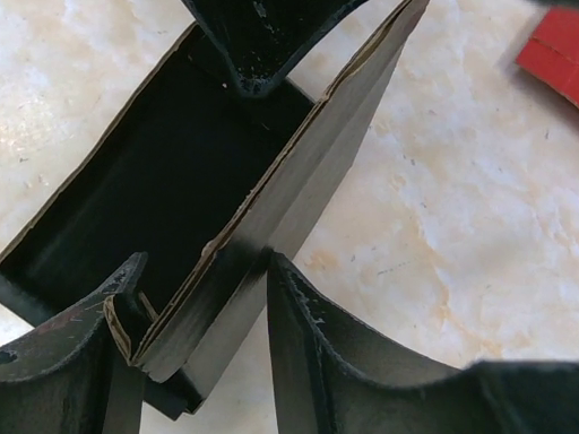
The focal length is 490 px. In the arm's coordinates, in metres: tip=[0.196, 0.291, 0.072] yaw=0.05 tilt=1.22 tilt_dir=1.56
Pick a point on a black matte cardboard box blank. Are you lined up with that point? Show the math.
Black matte cardboard box blank: at (200, 188)
Where the gripper would land if lowered vertically: (186, 294)
Offset right in the image ≈ 0.003 m
Offset up in the image ≈ 0.046 m
Image right, in the arm's axes = (cos(yaw), sin(yaw)) = (cos(0.05), sin(0.05)) = (0.999, 0.050)
Image up, in the arm's axes = (-sin(yaw), cos(yaw)) = (-0.050, 0.999)
Move = offset right × image right + offset up × image up = 0.003 × (0.999, 0.050) + 0.046 × (-0.050, 0.999) = (0.001, 0.046) m
Target = tip + move = (0.196, 0.291) + (0.001, 0.046) = (0.197, 0.337) m
Distance to move = √(0.001² + 0.046²) = 0.046 m
Lined up (within 0.02 m)? 0.046 ≥ 0.02, so no
